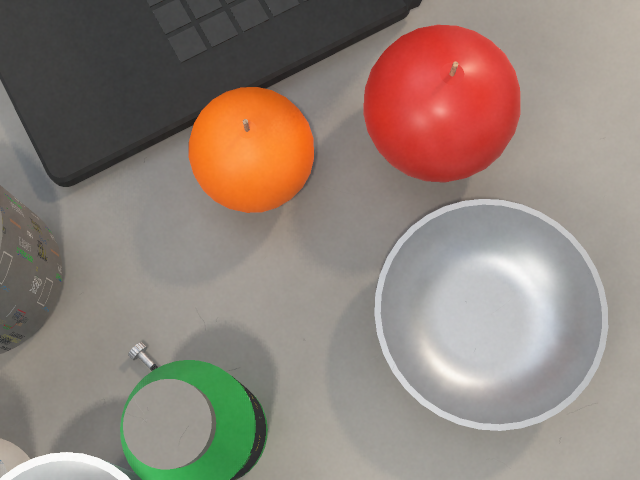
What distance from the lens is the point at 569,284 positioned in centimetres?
42.6

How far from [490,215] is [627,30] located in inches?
5.72

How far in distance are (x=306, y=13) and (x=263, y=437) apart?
0.229 metres

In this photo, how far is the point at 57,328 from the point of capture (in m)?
0.436

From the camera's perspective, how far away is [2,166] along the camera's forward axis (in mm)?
456

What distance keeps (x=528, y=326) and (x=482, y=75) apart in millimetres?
131

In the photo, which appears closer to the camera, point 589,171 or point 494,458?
point 494,458

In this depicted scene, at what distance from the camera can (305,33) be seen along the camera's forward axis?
46.2 cm

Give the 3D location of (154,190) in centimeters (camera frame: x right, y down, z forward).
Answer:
(-8.9, -2.7, 45.3)

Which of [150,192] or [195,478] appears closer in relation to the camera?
[195,478]

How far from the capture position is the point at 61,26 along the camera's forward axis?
0.463 meters

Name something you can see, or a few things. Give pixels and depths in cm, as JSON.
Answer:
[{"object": "bowl", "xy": [491, 314], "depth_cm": 43.4}]

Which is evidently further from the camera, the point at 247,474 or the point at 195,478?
the point at 247,474

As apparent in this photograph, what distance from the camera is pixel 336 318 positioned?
1.435 feet

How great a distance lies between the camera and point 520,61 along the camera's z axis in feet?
1.548

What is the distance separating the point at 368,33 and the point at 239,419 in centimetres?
24.3

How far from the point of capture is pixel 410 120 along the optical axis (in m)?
0.396

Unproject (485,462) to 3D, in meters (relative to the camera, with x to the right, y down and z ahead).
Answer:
(0.082, 0.111, 0.420)
